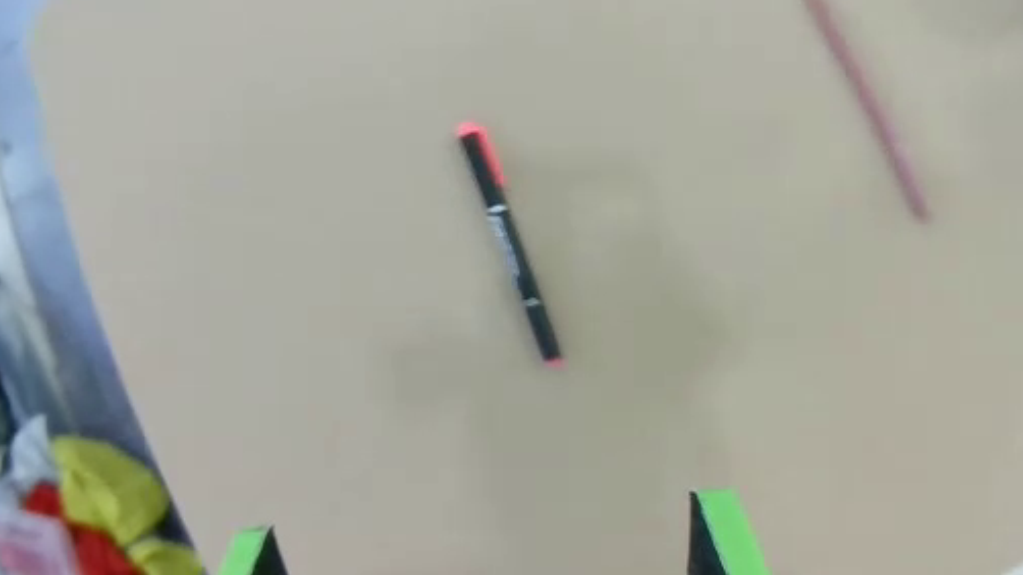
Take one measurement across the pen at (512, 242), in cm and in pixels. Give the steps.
Physical span ≈ 13.7 cm
Endpoints: (469, 123), (556, 365)
Span in the image = √((556 − 469)² + (365 − 123)²) = 257 px
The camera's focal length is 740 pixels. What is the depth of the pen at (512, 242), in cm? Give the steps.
Depth = focal length × physical span / span in the image = 740 × 13.7 / 257 = 39.4 cm
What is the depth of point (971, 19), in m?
0.339
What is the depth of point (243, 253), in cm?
42.3
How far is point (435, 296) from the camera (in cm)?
40.6
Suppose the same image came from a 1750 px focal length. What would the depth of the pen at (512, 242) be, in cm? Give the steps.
Depth = focal length × physical span / span in the image = 1750 × 13.7 / 257 = 93.3 cm
